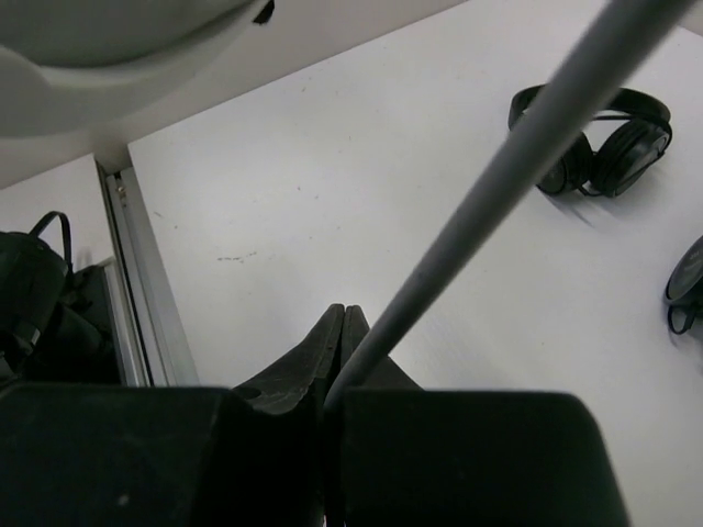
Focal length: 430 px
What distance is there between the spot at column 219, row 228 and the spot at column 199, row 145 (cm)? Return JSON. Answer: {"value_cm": 14.9}
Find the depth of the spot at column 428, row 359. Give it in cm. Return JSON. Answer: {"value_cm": 34.4}
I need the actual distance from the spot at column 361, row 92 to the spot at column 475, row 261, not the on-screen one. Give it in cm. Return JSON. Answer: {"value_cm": 29.2}
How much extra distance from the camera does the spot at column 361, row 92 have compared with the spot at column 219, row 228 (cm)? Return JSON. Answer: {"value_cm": 10.0}
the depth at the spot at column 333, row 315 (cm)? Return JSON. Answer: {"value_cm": 13.2}
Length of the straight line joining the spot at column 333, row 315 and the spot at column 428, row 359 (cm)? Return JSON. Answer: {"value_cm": 22.9}
